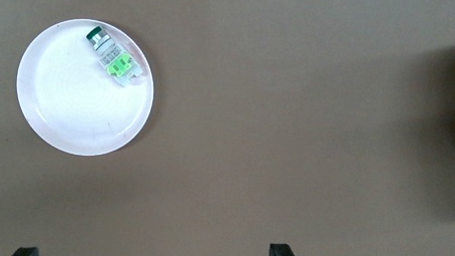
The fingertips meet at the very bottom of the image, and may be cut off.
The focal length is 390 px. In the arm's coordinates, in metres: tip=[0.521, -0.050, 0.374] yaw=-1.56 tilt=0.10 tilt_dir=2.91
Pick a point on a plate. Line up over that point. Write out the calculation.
Plate: pixel (74, 106)
Where the gripper would land: (181, 100)
Gap right in the image ≈ -0.149 m
Gap up in the image ≈ -0.006 m
Image right, in the arm's axes = (cos(yaw), sin(yaw)) = (cos(-1.56), sin(-1.56)) = (0.011, -1.000)
Image up, in the arm's axes = (-sin(yaw), cos(yaw)) = (1.000, 0.011)
Move = gap right * image right + gap up * image up = -0.149 * (0.011, -1.000) + (-0.006) * (1.000, 0.011) = (-0.008, 0.149) m
Goal = tip + move = (0.521, -0.050) + (-0.008, 0.149) = (0.513, 0.099) m
Distance to move = sqrt((-0.008)^2 + 0.149^2) = 0.149 m
Lined up already (within 0.02 m)? 0.149 >= 0.02, so no
